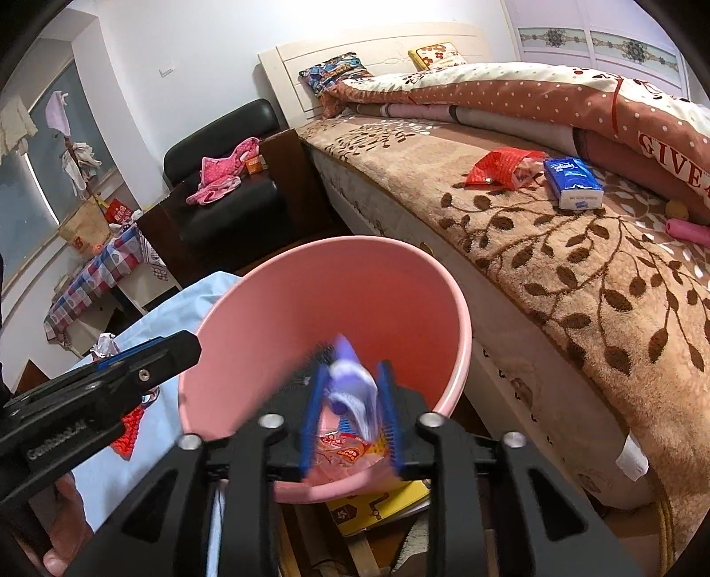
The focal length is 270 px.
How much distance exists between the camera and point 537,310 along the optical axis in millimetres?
194

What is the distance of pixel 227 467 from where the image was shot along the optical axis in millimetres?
64

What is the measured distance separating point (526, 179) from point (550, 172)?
40 mm

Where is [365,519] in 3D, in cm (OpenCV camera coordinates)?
(1.6, 27.5, 26.4)

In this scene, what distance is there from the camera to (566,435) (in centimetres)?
20.0

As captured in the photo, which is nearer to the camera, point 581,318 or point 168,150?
point 581,318

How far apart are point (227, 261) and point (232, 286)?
1.206 metres

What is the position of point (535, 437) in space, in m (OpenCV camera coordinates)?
(0.244, 0.183, 0.271)

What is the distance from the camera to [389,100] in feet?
2.421

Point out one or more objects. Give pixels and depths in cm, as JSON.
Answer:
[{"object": "crumpled purple wrapper", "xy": [351, 377], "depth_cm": 11.6}, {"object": "pink bin", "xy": [249, 311], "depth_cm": 26.2}]

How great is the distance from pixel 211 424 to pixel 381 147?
59.9cm

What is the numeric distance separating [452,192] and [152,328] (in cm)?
45.0

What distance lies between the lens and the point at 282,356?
29.3cm

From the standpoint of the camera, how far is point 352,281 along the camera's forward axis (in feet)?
0.884

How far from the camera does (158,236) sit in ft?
3.593

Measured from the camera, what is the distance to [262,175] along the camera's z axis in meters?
1.277

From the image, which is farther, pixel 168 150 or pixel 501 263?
pixel 168 150

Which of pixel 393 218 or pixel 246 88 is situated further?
pixel 246 88
